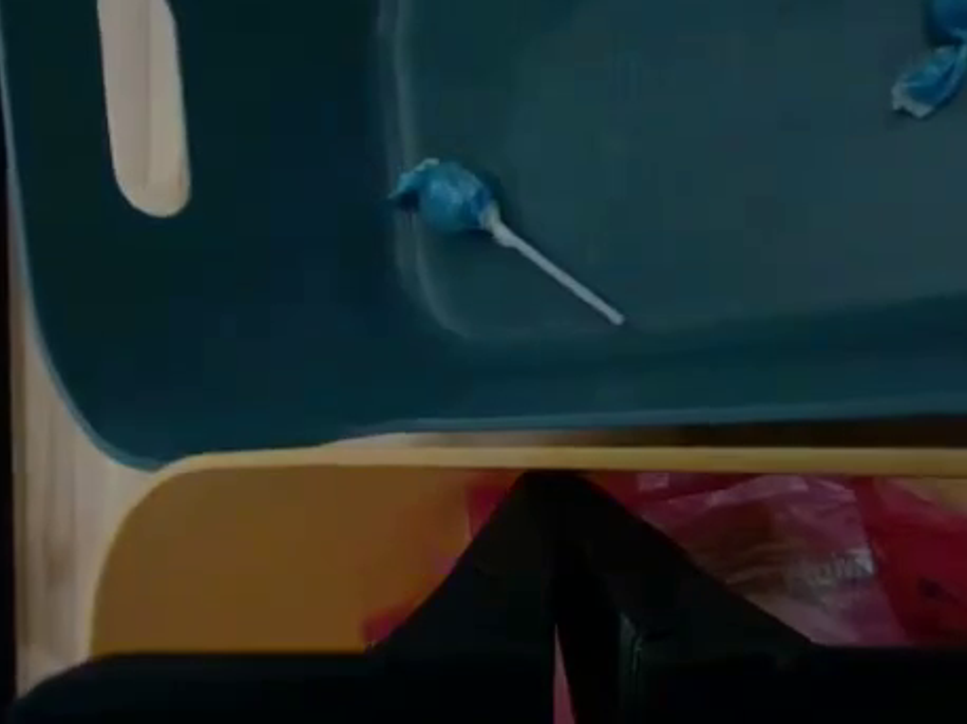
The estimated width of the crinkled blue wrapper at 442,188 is 2.2cm.
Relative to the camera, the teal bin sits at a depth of 16.9cm.
